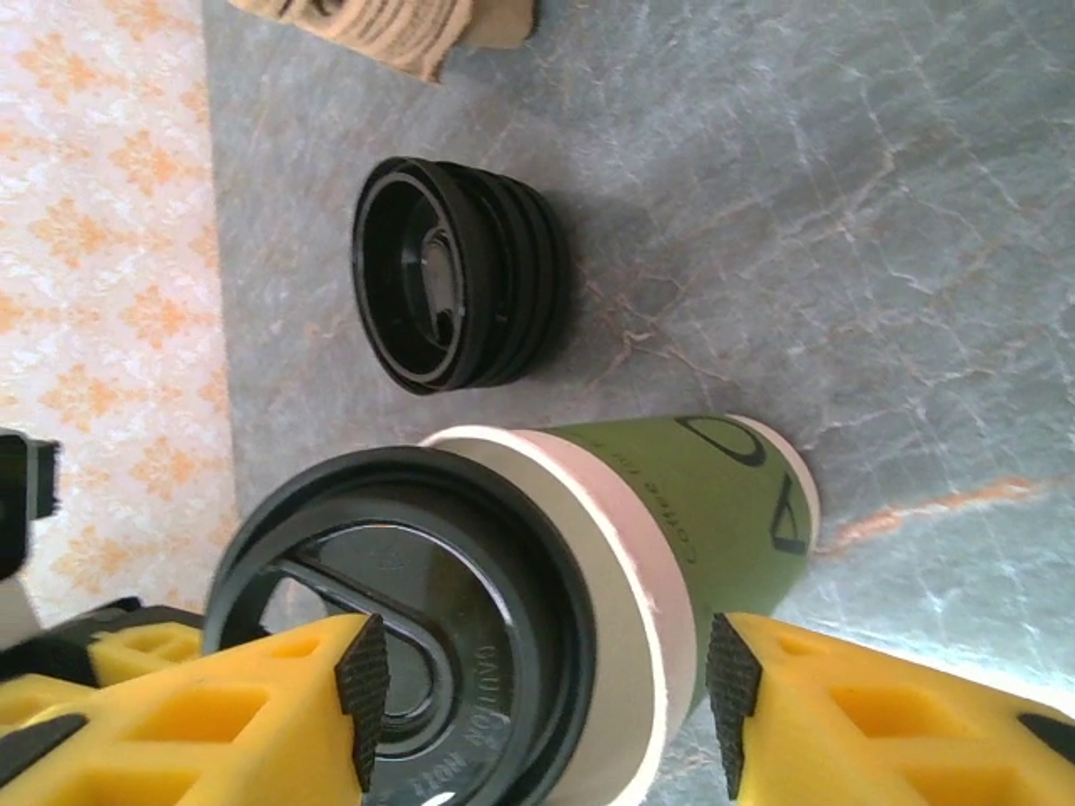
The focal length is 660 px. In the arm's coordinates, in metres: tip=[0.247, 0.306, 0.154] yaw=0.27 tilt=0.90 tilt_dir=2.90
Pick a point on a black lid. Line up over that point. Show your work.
Black lid: at (412, 536)
Going straight down, the gripper lands at: (902, 499)
Error right in the image ≈ -0.045 m
Error up in the image ≈ 0.005 m (as if seen from straight overhead; perspective puts the point's pixel below the landing spot)
Image right, in the arm's axes = (cos(yaw), sin(yaw)) = (cos(0.27), sin(0.27)) = (0.964, 0.267)
Image up, in the arm's axes = (-sin(yaw), cos(yaw)) = (-0.267, 0.964)
Move = error right × image right + error up × image up = -0.045 × (0.964, 0.267) + 0.005 × (-0.267, 0.964) = (-0.045, -0.007) m
Target = tip + move = (0.247, 0.306) + (-0.045, -0.007) = (0.202, 0.299) m
Length of the move = √((-0.045)² + (-0.007)²) = 0.046 m
Already lined up (within 0.02 m)? 0.046 ≥ 0.02, so no
